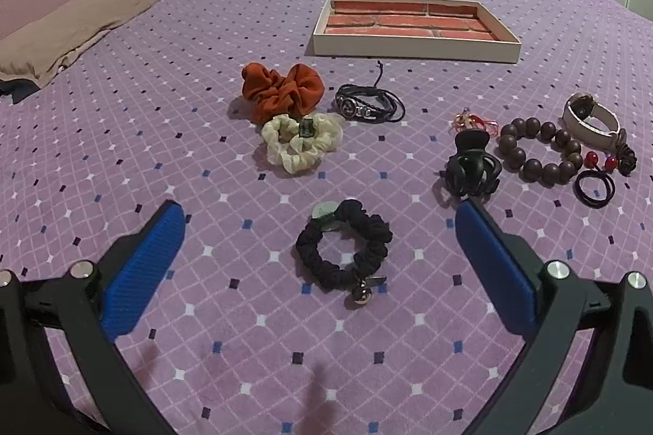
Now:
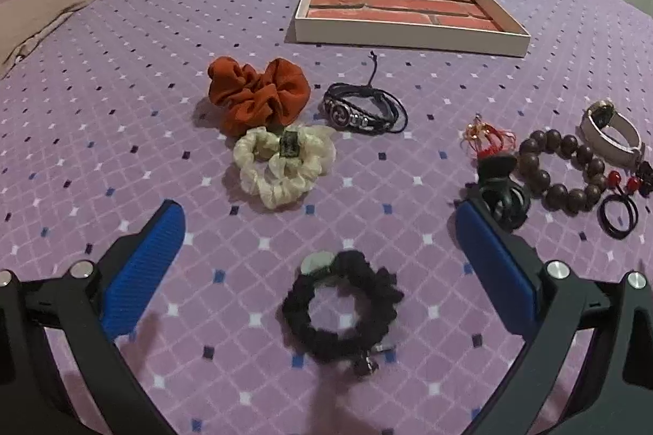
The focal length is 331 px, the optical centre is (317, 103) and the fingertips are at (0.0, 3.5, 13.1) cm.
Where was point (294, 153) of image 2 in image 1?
[309, 134]
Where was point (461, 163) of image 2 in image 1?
[448, 145]
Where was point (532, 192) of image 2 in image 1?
[510, 168]
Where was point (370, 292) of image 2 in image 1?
[365, 233]
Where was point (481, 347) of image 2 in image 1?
[460, 286]
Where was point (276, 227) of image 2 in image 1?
[294, 187]
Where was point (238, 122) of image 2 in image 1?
[266, 112]
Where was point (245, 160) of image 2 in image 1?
[271, 136]
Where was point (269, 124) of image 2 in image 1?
[291, 112]
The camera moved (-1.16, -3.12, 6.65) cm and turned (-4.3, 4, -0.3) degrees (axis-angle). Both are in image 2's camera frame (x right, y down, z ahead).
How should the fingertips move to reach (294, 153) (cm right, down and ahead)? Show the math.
Same point in image 1: (309, 134)
Lens distortion: small
Corrected for the turn = (309, 134) rotated by (4.3, -4, 0.3) degrees = (286, 109)
Disparity in y = 109 - 153 = -44 px
Pixels from centre = 109 - 103 = 6 px
Depth = (focal length * move down - pixels from centre * move ahead) / disparity = (331 * (-3.12) - 6 * 6.65) / (-44) = (-1032.72 - 39.9) / (-44) = -1072.62 / (-44) = 24.4 cm
Right of the camera = (x - centre x) * depth / focal length = (294 - 317) * 24.4 / 331 = -1.7 cm
Down from the camera = (y - centre y) * depth / focal length = (153 - 103) * 24.4 / 331 = 3.7 cm
From the fingertips = (right, down, depth) - fingertips = (-1.7, 3.7, 24.4) - (0.0, 3.5, 13.1) = (-1.7, 0.2, 11.3) cm
Between the fingers? no
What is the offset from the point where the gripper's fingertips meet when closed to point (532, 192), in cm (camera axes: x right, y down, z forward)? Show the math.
Same point in image 1: (510, 168)
Lens distortion: too large to triangulate
Estimated depth ~ 22.1 cm
Right of the camera ~ 17.5 cm
Down from the camera ~ 7.3 cm
From the fingertips = (right, down, depth) - fingertips = (17.5, 7.3, 22.1) - (0.0, 3.5, 13.1) = (17.5, 3.8, 9.0) cm
Between the fingers? no
